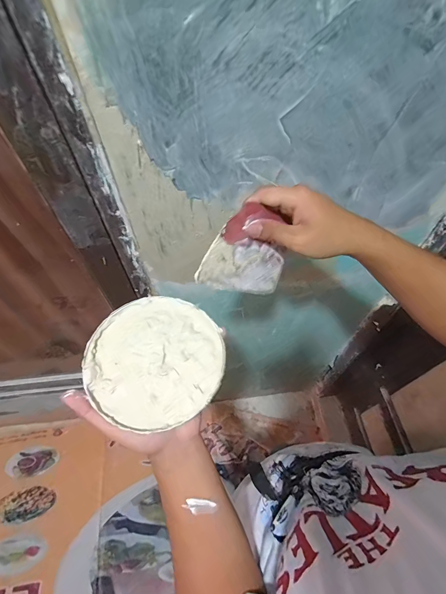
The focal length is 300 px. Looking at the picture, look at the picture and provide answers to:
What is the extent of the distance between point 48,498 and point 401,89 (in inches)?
66.46

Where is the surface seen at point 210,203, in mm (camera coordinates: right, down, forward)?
(-20, -153, 495)

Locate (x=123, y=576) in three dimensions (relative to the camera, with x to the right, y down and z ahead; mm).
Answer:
(-370, 1036, 1124)

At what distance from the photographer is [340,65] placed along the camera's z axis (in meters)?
0.348

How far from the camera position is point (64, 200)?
47.4 cm

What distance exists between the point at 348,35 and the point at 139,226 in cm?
37.3

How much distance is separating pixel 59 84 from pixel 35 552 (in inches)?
57.62

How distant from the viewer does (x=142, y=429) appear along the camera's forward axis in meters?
0.302

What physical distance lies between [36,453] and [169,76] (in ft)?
5.268

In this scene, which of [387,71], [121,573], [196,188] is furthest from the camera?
[121,573]

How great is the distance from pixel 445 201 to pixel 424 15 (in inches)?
12.20

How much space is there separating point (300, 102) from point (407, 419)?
893 millimetres

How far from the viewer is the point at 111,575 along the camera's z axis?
43.57 inches

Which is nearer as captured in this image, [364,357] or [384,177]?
[384,177]

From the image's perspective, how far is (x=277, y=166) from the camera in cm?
45.1

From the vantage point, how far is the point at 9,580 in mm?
1108

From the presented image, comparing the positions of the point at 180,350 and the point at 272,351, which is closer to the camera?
the point at 180,350

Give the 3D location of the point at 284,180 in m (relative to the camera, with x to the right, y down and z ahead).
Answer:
(0.096, -0.180, 0.471)

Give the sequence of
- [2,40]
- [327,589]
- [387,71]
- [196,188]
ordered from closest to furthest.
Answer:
[327,589] → [2,40] → [387,71] → [196,188]

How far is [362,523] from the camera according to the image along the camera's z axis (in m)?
0.288

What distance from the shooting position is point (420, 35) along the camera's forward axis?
330 millimetres

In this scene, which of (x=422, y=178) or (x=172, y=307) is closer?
(x=172, y=307)

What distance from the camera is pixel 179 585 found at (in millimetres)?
329
